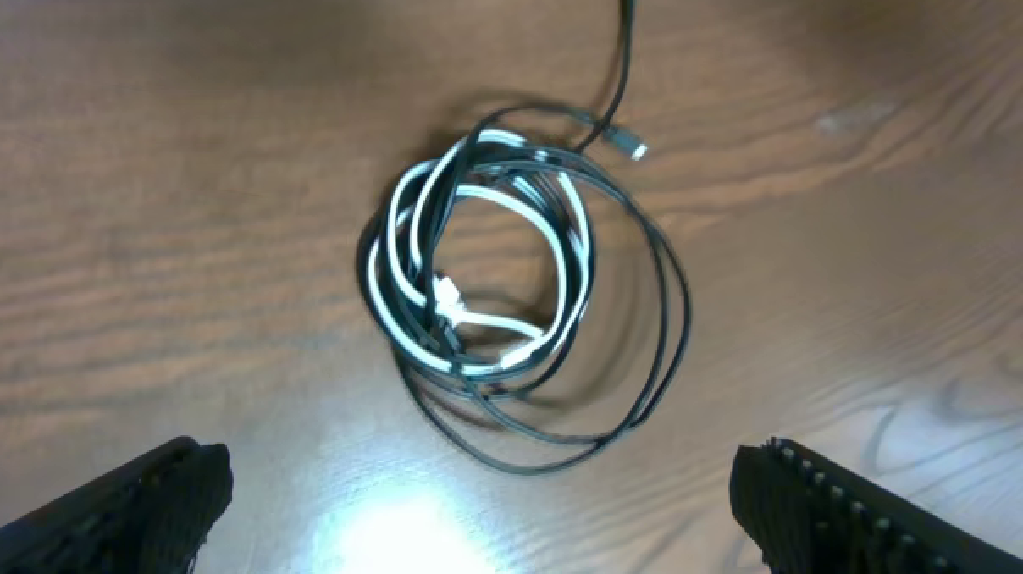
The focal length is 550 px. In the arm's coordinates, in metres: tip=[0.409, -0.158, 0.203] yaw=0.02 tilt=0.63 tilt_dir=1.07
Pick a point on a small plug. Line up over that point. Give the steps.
Small plug: pixel (634, 146)
Where the gripper would land: (350, 368)
Error right in the picture ≈ 0.168 m
Error up in the picture ≈ 0.135 m
Picture right, in the arm's axes = (cos(yaw), sin(yaw)) = (cos(0.02), sin(0.02)) = (1.000, 0.020)
Picture up, in the arm's axes = (-sin(yaw), cos(yaw)) = (-0.020, 1.000)
Move = error right × picture right + error up × picture up = 0.168 × (1.000, 0.020) + 0.135 × (-0.020, 1.000) = (0.165, 0.138) m
New position = tip + move = (0.409, -0.158) + (0.165, 0.138) = (0.574, -0.020) m
Distance to move = √(0.165² + 0.138²) = 0.215 m
Lined up before moving (within 0.02 m)? 0.215 ≥ 0.02, so no
